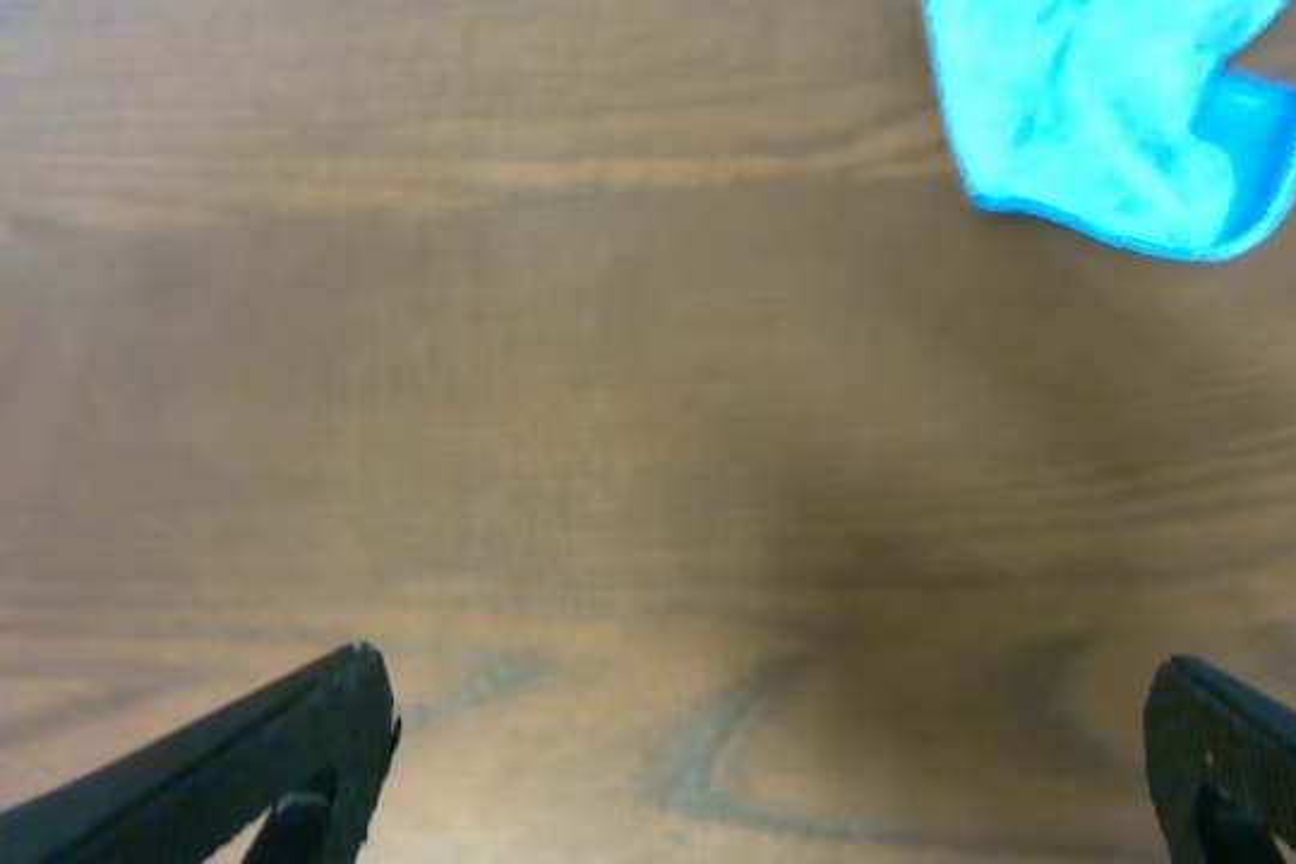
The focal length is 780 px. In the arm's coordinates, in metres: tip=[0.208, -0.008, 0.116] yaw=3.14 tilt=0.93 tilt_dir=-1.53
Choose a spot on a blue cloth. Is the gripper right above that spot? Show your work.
Blue cloth: at (1134, 142)
Where the gripper would land: (790, 788)
Offset right in the picture ~ 0.132 m
Offset up in the picture ~ 0.217 m
Picture right, in the arm's axes = (cos(yaw), sin(yaw)) = (cos(3.14), sin(3.14)) = (-1.000, 0.002)
Picture up, in the arm's axes = (-sin(yaw), cos(yaw)) = (-0.002, -1.000)
Move = offset right * picture right + offset up * picture up = 0.132 * (-1.000, 0.002) + 0.217 * (-0.002, -1.000) = (-0.132, -0.217) m
Target = tip + move = (0.208, -0.008) + (-0.132, -0.217) = (0.076, -0.225) m
Length of the move = sqrt((-0.132)**2 + (-0.217)**2) = 0.254 m
Lined up (within 0.02 m)? 0.254 >= 0.02, so no
